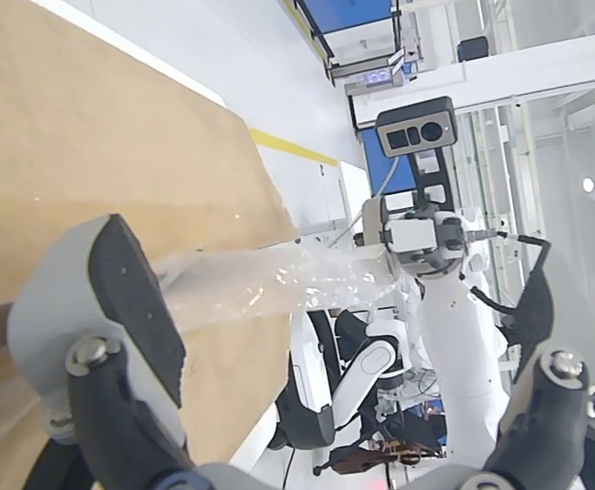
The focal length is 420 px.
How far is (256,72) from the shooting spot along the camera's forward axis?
9.789 feet

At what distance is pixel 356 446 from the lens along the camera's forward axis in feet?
8.72

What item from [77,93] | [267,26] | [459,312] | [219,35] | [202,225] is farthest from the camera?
[267,26]

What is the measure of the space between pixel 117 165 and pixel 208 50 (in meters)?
2.36

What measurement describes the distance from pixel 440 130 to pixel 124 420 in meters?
0.31

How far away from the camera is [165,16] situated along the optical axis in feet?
6.18

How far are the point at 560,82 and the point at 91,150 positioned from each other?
6811 millimetres

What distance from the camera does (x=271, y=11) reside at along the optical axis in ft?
11.54

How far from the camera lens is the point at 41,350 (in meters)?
0.09

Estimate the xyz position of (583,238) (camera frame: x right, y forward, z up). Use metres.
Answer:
(4.748, 6.468, 0.094)

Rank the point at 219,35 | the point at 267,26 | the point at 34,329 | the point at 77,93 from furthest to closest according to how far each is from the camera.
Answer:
the point at 267,26
the point at 219,35
the point at 77,93
the point at 34,329

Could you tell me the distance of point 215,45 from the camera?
2.37m

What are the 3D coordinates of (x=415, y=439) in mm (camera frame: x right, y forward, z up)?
(754, 2620, -1245)

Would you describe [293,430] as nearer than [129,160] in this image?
No

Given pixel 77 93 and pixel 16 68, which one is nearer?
pixel 16 68

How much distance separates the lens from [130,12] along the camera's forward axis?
1.62 m

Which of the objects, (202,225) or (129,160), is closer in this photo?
(129,160)

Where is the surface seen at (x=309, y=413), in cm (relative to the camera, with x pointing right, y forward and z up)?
(5.9, 191.4, -76.8)

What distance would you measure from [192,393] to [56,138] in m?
0.14

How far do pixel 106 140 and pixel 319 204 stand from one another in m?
3.96

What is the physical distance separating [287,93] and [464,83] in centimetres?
335.8

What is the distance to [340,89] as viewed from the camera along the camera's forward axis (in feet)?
20.95

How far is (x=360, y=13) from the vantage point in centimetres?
472.8
